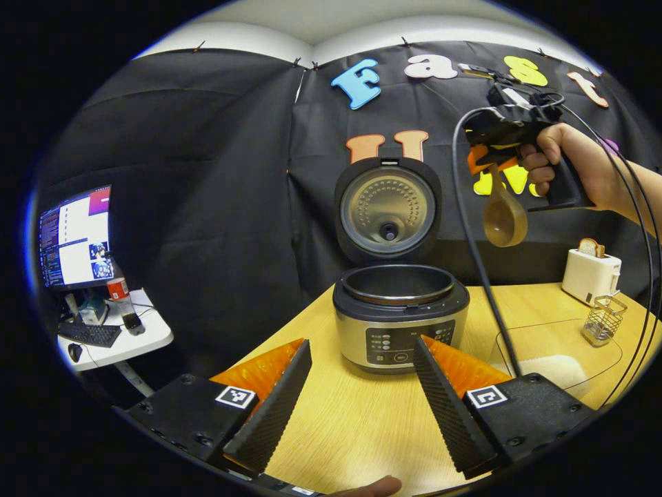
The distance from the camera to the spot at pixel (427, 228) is 0.394 m.
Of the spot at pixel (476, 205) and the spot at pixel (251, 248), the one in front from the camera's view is the spot at pixel (476, 205).
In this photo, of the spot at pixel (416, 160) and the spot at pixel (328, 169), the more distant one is the spot at pixel (328, 169).
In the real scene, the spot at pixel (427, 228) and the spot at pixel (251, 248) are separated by 0.648 m, point to point.
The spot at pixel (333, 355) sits 0.341 m from the camera.
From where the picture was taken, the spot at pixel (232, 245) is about 0.772 m away.
